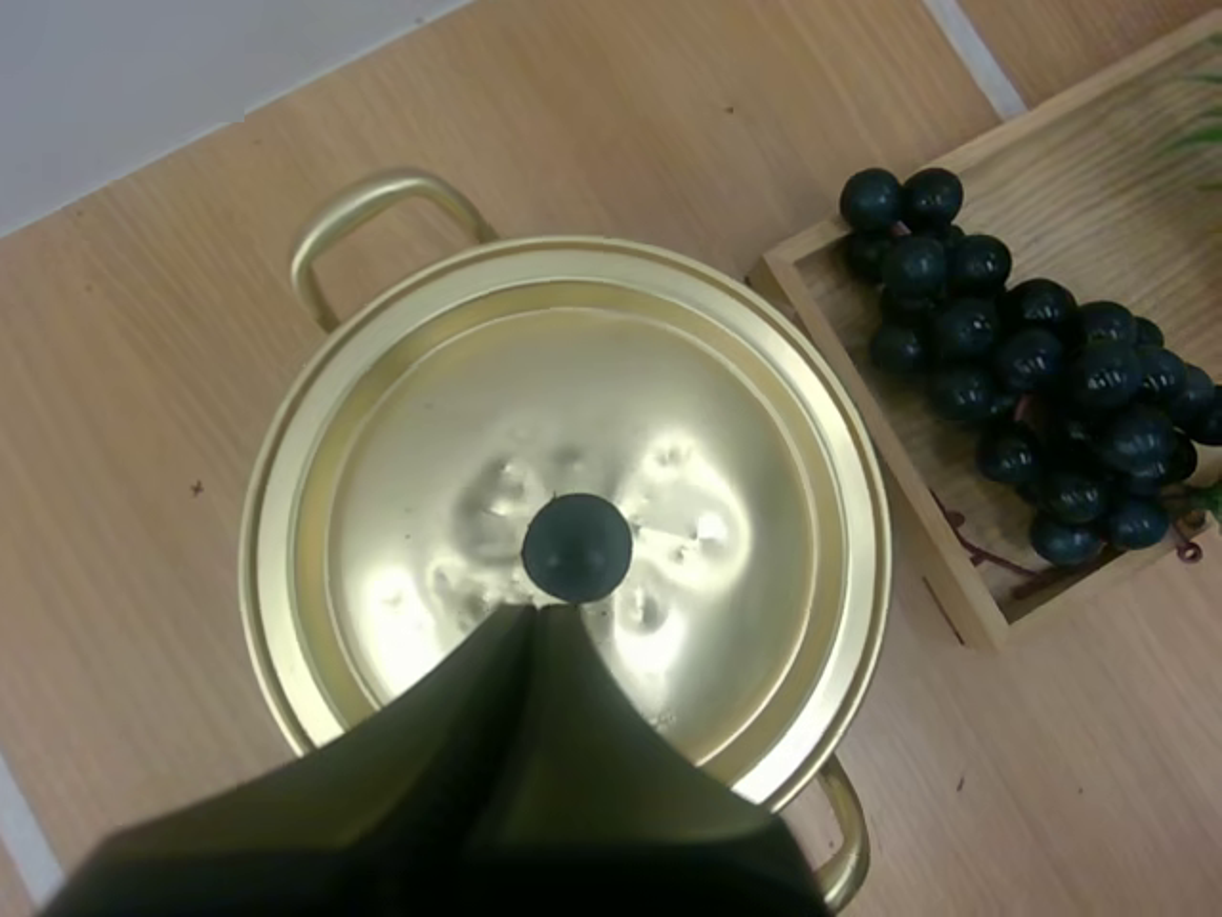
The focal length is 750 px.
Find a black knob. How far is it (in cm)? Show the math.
Position in the image: (577, 545)
Opposite edges: (531, 523), (627, 571)
Size in pixels = √((627 - 531)² + (571 - 523)²) = 107 px
Actual size ≈ 2.5 cm
Distance from the camera = focal length × actual size / size in pixels = 750 × 2.5 / 107 = 17.5 cm
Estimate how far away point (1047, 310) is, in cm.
23.9
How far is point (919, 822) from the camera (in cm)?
26.7
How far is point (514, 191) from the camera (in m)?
0.281
